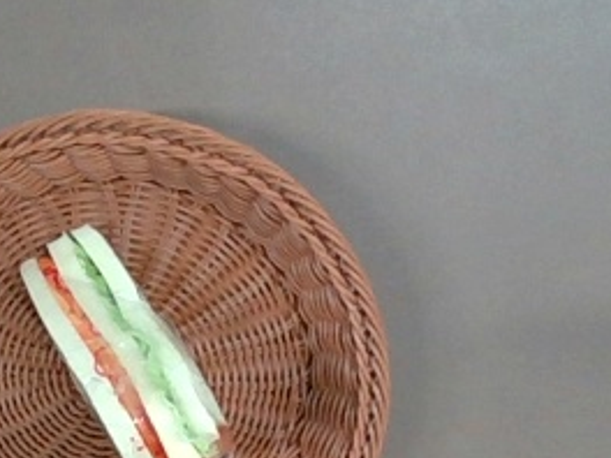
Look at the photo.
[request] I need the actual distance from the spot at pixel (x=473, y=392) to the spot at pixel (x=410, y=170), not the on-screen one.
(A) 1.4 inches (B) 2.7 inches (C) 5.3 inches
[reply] C
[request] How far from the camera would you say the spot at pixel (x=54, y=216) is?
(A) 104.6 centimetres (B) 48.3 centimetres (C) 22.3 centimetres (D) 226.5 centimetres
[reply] B
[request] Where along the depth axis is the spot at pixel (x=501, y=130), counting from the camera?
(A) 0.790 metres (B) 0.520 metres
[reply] B
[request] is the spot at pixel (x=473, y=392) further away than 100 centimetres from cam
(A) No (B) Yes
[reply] A
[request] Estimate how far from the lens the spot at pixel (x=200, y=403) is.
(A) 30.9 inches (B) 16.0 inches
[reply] B
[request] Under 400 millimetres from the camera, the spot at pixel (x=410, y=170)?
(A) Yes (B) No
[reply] B
